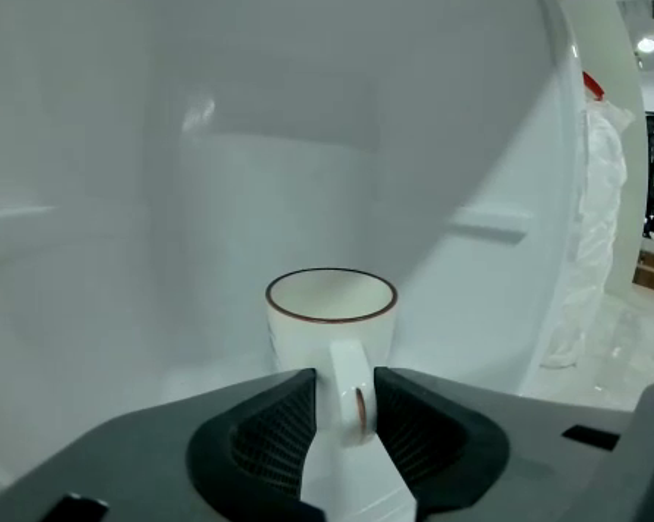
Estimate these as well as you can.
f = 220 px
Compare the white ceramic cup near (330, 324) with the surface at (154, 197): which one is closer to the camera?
white ceramic cup near (330, 324)

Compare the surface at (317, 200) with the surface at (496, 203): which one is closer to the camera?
surface at (496, 203)

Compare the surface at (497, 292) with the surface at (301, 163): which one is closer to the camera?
surface at (497, 292)

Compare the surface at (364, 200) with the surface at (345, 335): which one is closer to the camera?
surface at (345, 335)

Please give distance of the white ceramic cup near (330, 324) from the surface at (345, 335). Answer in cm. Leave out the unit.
0.8

